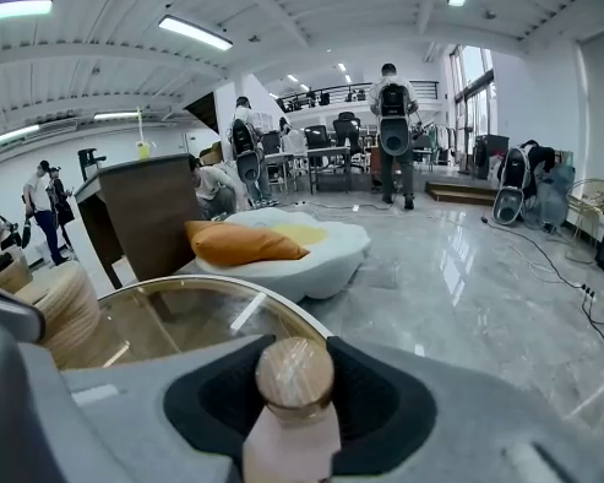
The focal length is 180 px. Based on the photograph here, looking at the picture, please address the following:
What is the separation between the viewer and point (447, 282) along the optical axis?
82.8 centimetres

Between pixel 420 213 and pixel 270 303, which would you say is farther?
pixel 420 213

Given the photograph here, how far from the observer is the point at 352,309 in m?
0.775

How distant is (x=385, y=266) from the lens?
103.4cm

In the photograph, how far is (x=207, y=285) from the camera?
304 millimetres

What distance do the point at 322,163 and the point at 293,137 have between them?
2.765 feet

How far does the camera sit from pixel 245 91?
10.485ft

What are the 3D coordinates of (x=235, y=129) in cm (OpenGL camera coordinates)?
(-82.6, 140.6, -205.0)

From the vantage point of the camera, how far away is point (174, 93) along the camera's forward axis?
3336mm

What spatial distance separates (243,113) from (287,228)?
186.1cm

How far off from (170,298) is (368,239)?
81.5 cm

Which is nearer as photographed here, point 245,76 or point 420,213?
point 420,213

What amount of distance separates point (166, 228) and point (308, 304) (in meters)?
0.769

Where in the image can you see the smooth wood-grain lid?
[295,376]

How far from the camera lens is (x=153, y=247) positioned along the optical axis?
714mm

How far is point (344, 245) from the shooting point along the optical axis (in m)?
0.771

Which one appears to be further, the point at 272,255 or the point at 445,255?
the point at 445,255

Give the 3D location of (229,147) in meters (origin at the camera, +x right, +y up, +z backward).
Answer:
(-1.739, 2.267, -4.041)
